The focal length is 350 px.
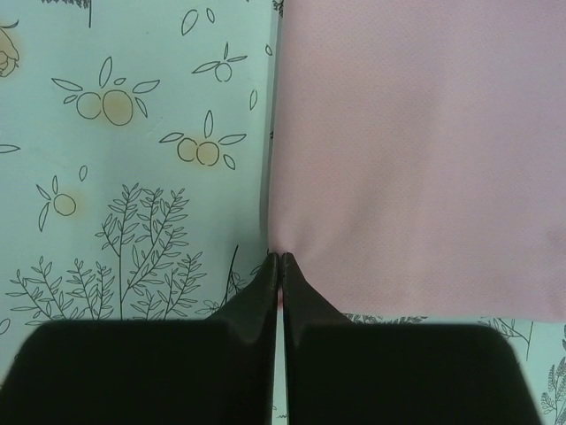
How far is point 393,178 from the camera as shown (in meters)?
0.15

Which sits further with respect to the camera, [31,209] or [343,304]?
[343,304]

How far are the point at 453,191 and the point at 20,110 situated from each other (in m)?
0.18

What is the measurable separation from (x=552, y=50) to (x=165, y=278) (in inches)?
7.53

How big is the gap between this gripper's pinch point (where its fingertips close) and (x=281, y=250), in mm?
5

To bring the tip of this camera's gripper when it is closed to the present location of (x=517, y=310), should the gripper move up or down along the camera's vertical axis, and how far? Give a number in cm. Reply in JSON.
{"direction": "down", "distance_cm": 2.9}

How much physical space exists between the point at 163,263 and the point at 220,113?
66 mm

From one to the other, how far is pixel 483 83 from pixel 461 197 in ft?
0.16

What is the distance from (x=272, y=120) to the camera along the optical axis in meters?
0.14

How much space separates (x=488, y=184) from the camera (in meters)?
0.16

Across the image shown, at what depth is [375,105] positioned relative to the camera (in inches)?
5.64

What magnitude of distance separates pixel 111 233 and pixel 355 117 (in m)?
0.11

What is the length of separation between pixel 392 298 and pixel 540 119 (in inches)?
4.09

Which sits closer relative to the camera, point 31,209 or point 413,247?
point 31,209

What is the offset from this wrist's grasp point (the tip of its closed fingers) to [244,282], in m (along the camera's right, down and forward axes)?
(-0.016, 0.010, 0.004)

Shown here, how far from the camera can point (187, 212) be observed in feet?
0.47

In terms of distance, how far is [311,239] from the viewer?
15.2 centimetres

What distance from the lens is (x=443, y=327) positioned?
3.3cm

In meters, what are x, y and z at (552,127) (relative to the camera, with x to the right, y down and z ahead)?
(0.121, -0.040, 0.154)

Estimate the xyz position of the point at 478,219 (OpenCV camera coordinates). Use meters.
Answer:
(0.090, 0.001, 0.160)

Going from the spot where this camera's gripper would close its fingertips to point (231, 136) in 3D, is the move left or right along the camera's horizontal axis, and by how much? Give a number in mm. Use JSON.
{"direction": "left", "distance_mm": 19}

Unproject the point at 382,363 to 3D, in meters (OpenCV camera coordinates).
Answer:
(0.009, 0.013, 0.031)

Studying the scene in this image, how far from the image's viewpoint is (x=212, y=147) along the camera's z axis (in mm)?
138

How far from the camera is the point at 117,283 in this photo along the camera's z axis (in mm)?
144

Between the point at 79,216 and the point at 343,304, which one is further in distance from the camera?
the point at 343,304
